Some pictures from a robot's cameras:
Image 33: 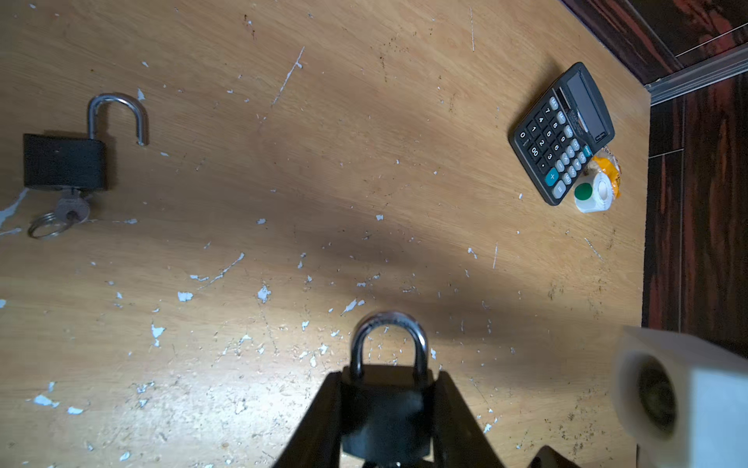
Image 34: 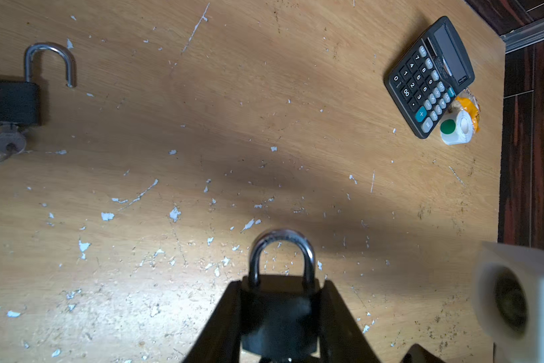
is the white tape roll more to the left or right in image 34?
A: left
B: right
B
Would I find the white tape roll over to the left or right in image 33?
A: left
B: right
B
